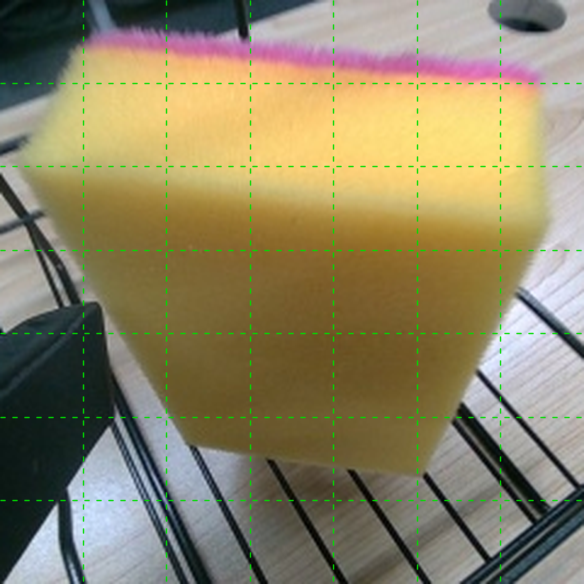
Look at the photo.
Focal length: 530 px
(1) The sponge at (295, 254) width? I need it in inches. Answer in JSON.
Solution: {"estimate_in": 2.6}
